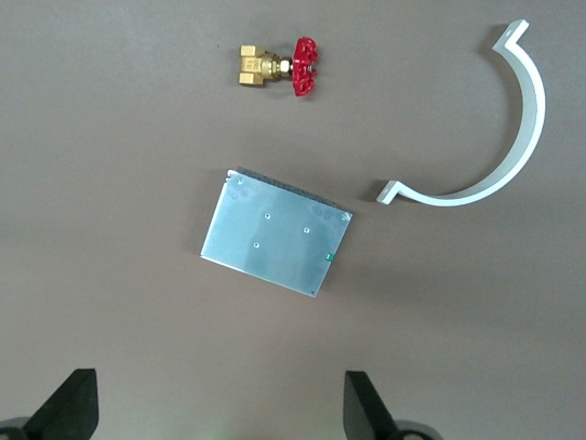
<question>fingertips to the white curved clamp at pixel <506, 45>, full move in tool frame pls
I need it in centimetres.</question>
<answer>right 24.1 cm; up 21.1 cm; forward 22.4 cm</answer>
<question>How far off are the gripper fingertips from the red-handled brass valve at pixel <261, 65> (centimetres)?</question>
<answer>31.7 cm</answer>
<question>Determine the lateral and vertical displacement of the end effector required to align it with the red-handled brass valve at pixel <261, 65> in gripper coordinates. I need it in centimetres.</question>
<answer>right 2.3 cm; up 20.0 cm</answer>
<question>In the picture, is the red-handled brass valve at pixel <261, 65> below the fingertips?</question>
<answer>no</answer>
